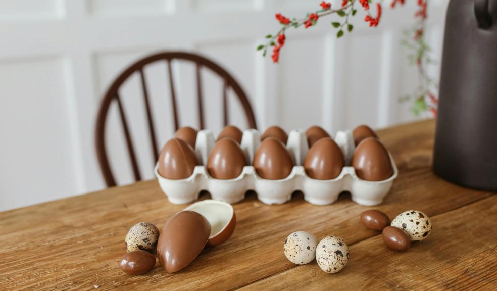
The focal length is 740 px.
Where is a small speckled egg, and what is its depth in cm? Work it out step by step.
Pixel: (332, 254)
Edges: (331, 273), (333, 235)
Size in pixels = sqrt((333 - 331)^2 + (273 - 235)^2) = 38 px
Actual size ≈ 3.2 cm
Depth = focal length * actual size / size in pixels = 740 * 3.2 / 38 = 62.3 cm
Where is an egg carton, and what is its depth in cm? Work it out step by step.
Pixel: (275, 186)
Edges: (154, 172), (396, 176)
Size in pixels = sqrt((396 - 154)^2 + (176 - 172)^2) = 242 px
Actual size ≈ 24.7 cm
Depth = focal length * actual size / size in pixels = 740 * 24.7 / 242 = 75.5 cm
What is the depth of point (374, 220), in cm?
69.6
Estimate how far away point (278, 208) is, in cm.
75.6
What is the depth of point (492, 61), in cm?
73.2
